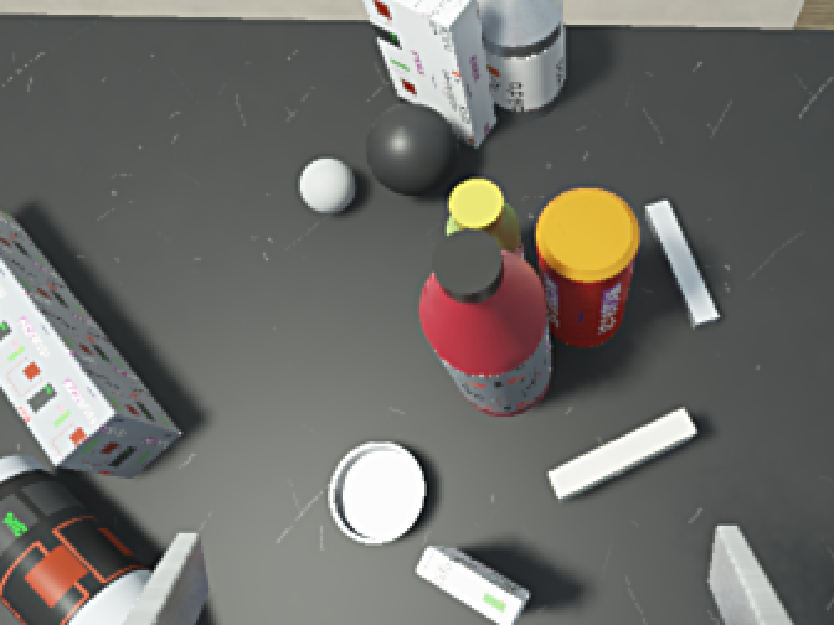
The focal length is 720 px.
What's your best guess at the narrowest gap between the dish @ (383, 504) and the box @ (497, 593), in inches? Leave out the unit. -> 1.1
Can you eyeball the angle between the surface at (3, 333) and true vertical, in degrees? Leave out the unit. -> 90
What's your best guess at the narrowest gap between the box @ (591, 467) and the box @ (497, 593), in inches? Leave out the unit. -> 2.1
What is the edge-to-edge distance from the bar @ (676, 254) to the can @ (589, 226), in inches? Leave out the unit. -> 1.5
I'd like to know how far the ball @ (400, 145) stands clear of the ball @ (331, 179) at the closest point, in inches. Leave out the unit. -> 0.6
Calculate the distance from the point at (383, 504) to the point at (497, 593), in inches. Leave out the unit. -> 4.9
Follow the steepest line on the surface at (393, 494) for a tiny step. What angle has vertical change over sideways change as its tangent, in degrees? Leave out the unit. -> 0
